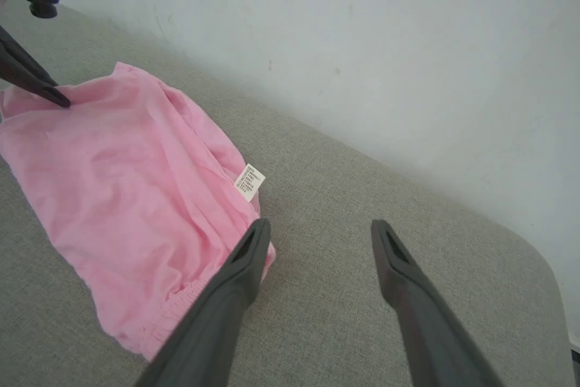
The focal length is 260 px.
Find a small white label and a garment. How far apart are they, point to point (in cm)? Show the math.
Small white label: pixel (249, 180), depth ≈ 25.1 cm
Garment: pixel (125, 162), depth ≈ 25.5 cm
Offset in the image plane ≈ 12.5 cm
Depth offset = 25.5 − 25.1 = 0.4 cm
Straight-line distance = √(offset in the image plane² + depth offset²) = √(12.5² + 0.4²) = 12.5 cm
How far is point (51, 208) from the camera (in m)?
0.210
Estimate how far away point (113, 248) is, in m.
0.204
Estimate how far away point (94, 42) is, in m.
0.393
